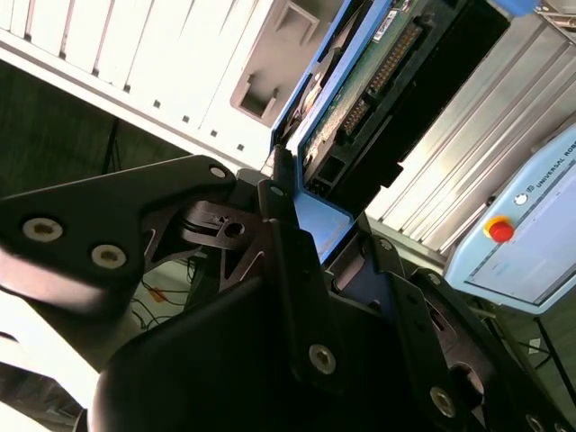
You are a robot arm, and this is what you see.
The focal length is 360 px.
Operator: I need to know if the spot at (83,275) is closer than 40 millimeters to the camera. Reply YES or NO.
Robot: NO
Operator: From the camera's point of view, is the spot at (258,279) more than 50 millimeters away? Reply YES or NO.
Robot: YES
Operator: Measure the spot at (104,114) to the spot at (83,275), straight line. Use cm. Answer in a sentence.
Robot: The real-world distance between the spot at (104,114) and the spot at (83,275) is approximately 140.3 centimeters.
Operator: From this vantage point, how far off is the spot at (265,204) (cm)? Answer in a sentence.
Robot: From where the picture was taken, the spot at (265,204) is about 10.7 centimeters away.
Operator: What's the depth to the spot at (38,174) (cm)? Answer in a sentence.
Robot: The distance from the camera to the spot at (38,174) is 140.6 centimeters.
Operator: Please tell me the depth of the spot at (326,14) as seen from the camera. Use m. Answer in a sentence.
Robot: The spot at (326,14) lies at roughly 0.395 meters from the camera.
